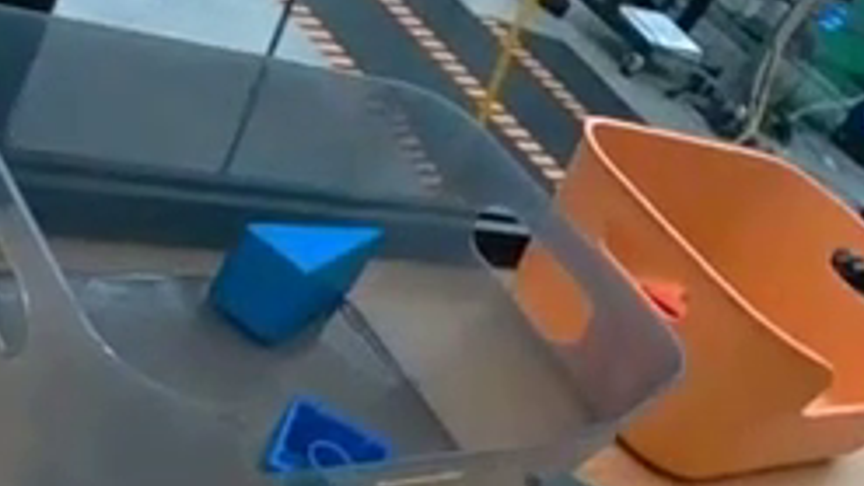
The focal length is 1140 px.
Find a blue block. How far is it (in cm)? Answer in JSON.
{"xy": [295, 263], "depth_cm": 36.3}
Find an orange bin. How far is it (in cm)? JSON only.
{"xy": [753, 222], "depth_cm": 56.5}
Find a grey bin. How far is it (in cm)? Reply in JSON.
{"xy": [117, 141], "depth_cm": 34.4}
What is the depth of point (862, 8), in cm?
425.3
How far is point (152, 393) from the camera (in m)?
0.22
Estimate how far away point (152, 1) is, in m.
2.63
